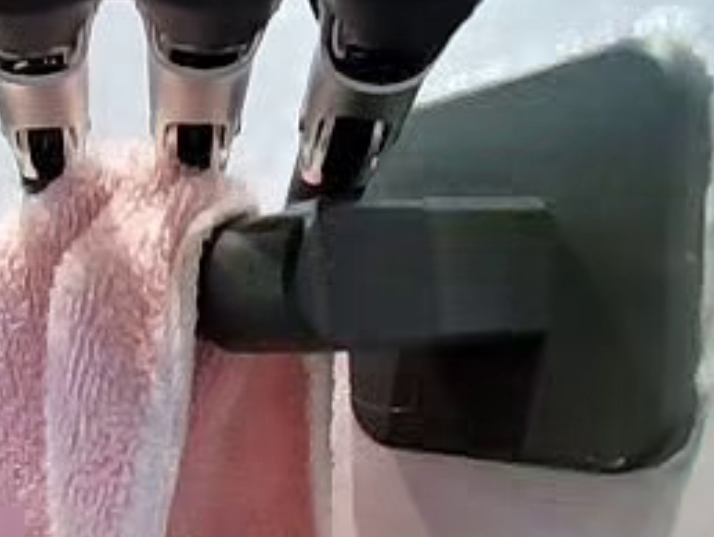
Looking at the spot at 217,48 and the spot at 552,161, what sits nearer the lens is the spot at 217,48.
